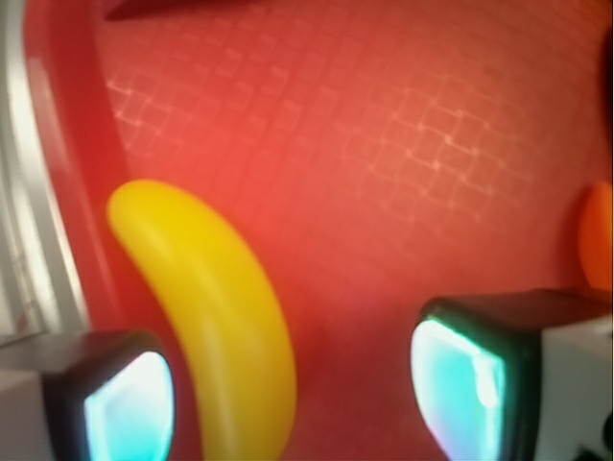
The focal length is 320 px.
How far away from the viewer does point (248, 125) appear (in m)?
0.095

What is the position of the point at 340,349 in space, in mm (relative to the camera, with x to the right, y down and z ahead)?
(14, 33, 92)

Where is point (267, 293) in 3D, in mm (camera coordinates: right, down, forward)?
(-7, 16, 85)

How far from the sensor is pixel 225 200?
0.095 metres

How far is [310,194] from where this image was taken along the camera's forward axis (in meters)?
0.093

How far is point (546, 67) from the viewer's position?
0.292 ft

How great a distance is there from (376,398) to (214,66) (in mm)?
111

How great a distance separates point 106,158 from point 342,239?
2.96 inches

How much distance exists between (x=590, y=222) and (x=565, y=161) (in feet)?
0.064

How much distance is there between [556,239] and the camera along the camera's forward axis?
0.288 feet

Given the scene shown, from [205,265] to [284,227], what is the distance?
2.6 centimetres

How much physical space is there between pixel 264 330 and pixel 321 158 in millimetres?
51

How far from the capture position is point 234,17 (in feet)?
0.312

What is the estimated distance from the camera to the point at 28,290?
9.8 cm

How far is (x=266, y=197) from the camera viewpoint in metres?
0.094

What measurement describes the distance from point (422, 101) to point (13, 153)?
0.433ft

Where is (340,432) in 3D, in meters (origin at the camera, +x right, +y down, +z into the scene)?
(0.015, 0.059, 0.092)

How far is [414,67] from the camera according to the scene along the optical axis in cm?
9.2
